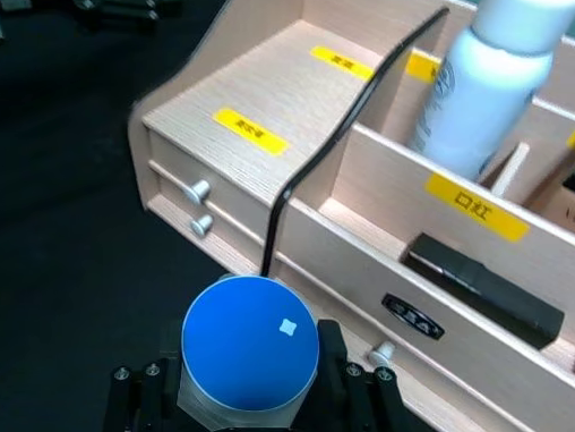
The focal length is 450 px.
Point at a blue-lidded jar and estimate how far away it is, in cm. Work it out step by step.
Location: (249, 338)
Edge pixels: (181, 350), (319, 358)
Apparent size = sqrt((319 - 181)**2 + (358 - 350)**2) = 138 px
Real size ~ 4.6 cm
Distance = focal length * real size / apparent size = 450 * 4.6 / 138 = 15.0 cm
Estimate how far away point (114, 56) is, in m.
0.46
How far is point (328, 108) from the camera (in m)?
0.29
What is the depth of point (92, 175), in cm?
35.3
